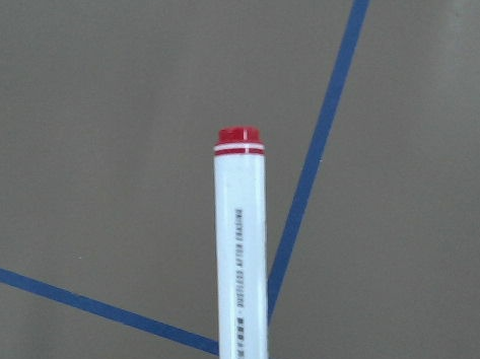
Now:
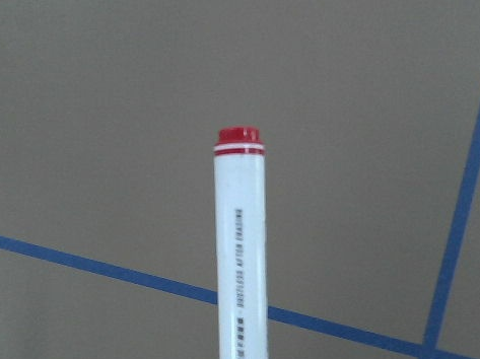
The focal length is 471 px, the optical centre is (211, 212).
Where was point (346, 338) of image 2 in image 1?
[184, 336]
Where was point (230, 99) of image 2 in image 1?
[84, 76]
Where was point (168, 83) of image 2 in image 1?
[22, 54]
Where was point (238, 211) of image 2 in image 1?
moved
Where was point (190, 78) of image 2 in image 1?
[44, 50]
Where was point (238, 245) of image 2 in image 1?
moved
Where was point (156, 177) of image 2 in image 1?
[2, 153]
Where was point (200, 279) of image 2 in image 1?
[40, 263]
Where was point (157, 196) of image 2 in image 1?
[2, 172]
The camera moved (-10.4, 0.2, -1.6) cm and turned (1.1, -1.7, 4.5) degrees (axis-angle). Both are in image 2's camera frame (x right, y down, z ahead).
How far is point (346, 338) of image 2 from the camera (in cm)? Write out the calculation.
Same point in image 1: (184, 336)
Lens distortion: small
Corrected for the turn = (184, 336) rotated by (-1.1, 1.7, -4.5) degrees = (208, 347)
Parallax in x = 208 - 346 = -138 px
Pixels from centre = 208 - 211 = -3 px
Depth = (focal length * move right - pixels from centre * move ahead) / parallax = (471 * (-10.4) - (-3) * (-1.6)) / (-138) = (-4898.4 - 4.8) / (-138) = -4903.2 / (-138) = 35.5 cm
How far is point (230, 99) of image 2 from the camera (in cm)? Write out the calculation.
Same point in image 1: (84, 76)
Lens distortion: small
Corrected for the turn = (84, 76) rotated by (-1.1, 1.7, -4.5) degrees = (90, 96)
Parallax in x = 90 - 230 = -140 px
Pixels from centre = 90 - 211 = -121 px
Depth = (focal length * move right - pixels from centre * move ahead) / parallax = (471 * (-10.4) - (-121) * (-1.6)) / (-140) = (-4898.4 - 193.6) / (-140) = -5092 / (-140) = 36.4 cm
